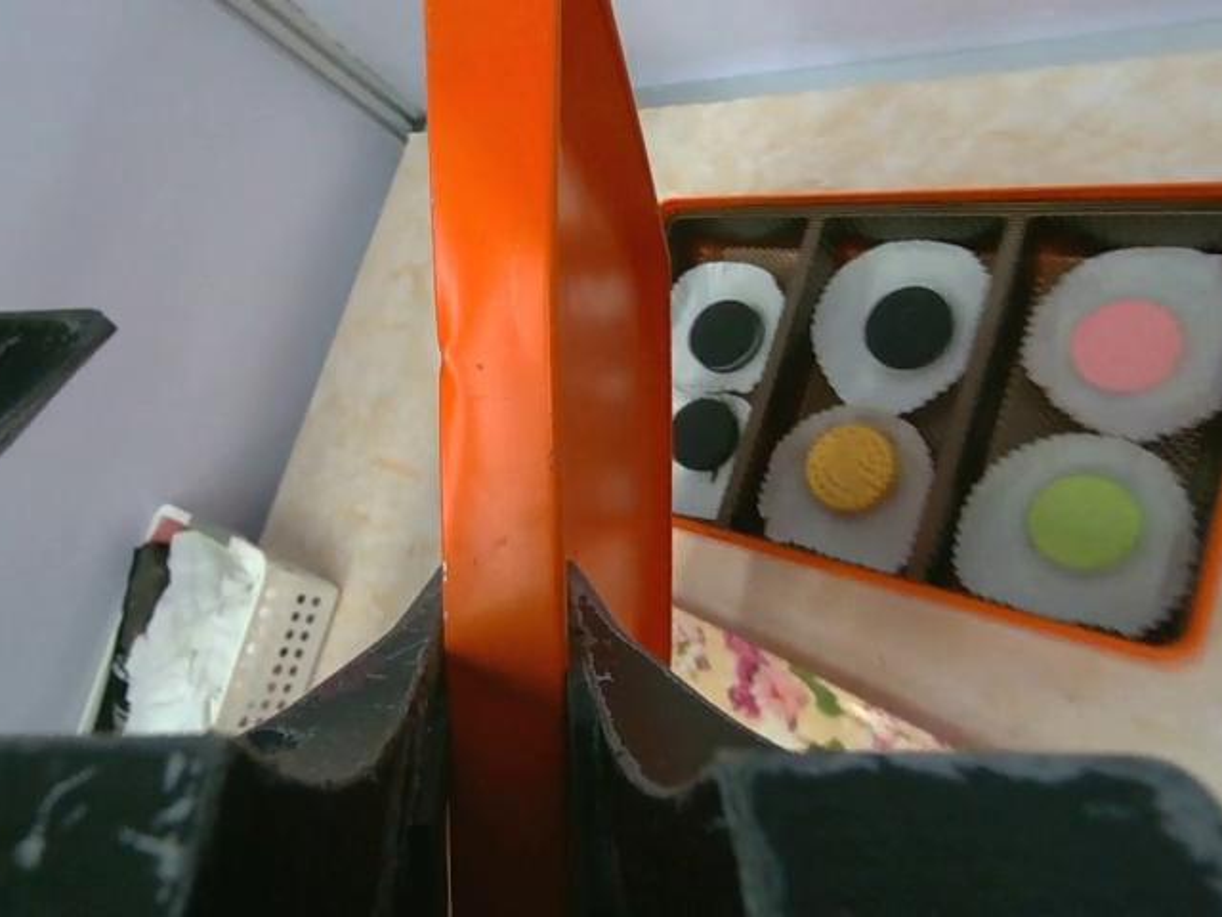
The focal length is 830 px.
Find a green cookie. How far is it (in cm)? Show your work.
Pixel: (1083, 507)
Endpoints: (1085, 474), (1085, 572)
Size in pixels = 572 - 474 = 98 px
Real size ~ 4.5 cm
Distance from the camera = focal length * real size / size in pixels = 830 * 4.5 / 98 = 38.1 cm
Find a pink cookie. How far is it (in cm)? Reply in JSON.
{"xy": [1127, 344], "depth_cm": 38.1}
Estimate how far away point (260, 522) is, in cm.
85.8
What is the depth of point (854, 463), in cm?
44.6
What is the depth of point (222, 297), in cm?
77.5
